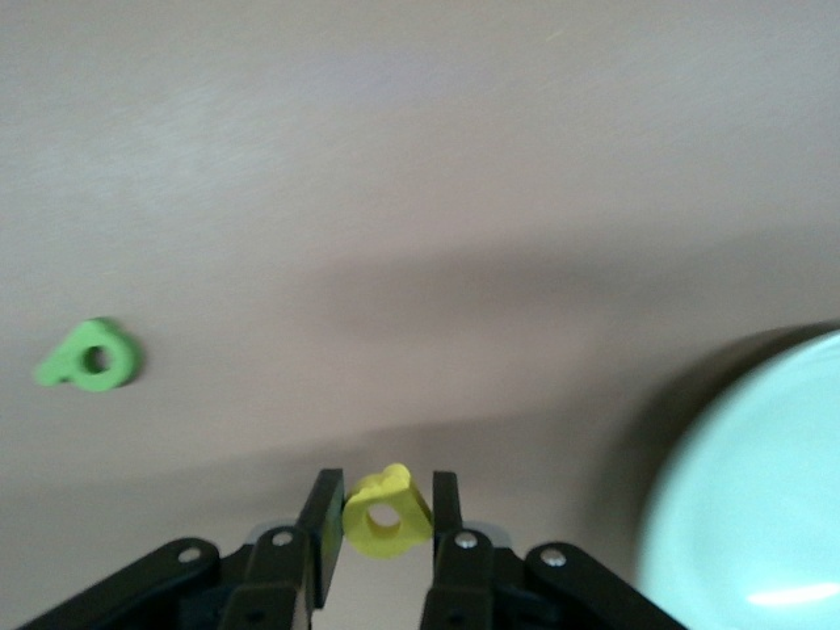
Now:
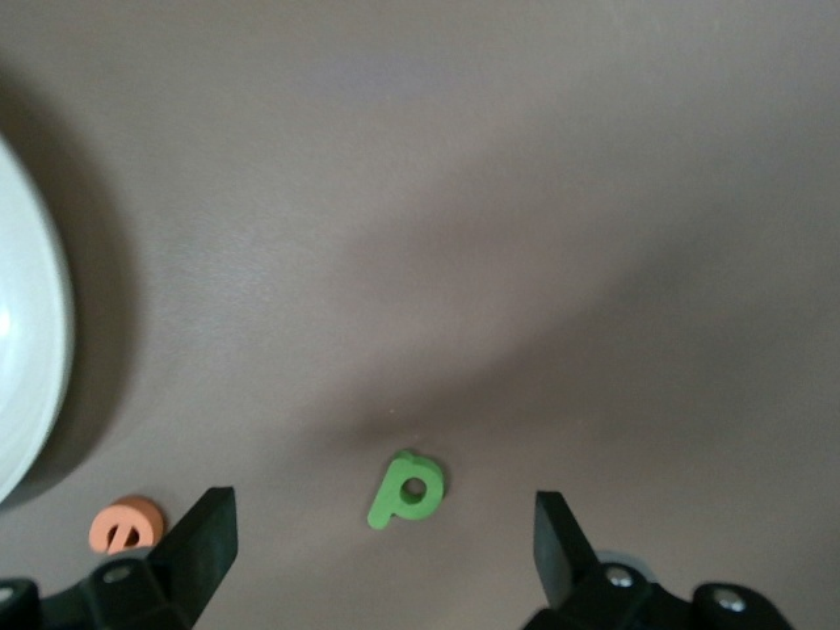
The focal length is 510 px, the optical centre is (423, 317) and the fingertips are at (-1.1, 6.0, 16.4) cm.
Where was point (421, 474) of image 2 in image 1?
[109, 347]
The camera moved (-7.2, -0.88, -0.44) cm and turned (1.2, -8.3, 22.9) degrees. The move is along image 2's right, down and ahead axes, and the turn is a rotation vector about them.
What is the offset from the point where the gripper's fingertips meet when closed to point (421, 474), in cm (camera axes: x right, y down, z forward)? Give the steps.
Match in image 1: (109, 347)
Lens distortion: small
With the camera's turn undone = (109, 347) rotated by (-1.2, 8.3, -22.9) degrees = (236, 453)
Disparity in x = 236 - 421 = -185 px
Pixels from centre = 236 - 423 = -187 px
Depth = (focal length * move right - pixels from centre * move ahead) / disparity = (510 * (-7.2) - (-187) * (-0.44)) / (-185) = (-3672 - 82.28) / (-185) = -3754.28 / (-185) = 20.3 cm
Right of the camera = (x - centre x) * depth / focal length = (421 - 423) * 20.3 / 510 = -0.1 cm
Down from the camera = (y - centre y) * depth / focal length = (474 - 317) * 20.3 / 510 = 6.2 cm
Offset = (right, down, depth) - fingertips = (-0.1, 6.2, 20.3) - (-1.1, 6.0, 16.4) = (1.0, 0.2, 3.9) cm
Would the fingertips close on that exact spot? no
